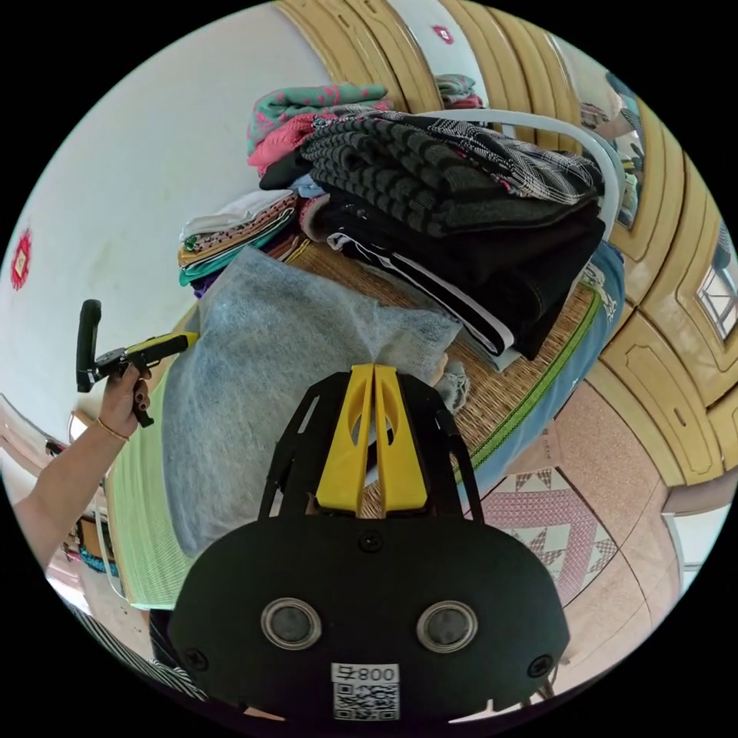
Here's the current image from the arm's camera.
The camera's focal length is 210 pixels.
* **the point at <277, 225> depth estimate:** 391 mm
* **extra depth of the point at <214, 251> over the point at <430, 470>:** 266 mm
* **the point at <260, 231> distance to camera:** 376 mm
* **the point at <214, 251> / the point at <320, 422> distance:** 482 mm
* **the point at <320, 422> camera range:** 84 mm
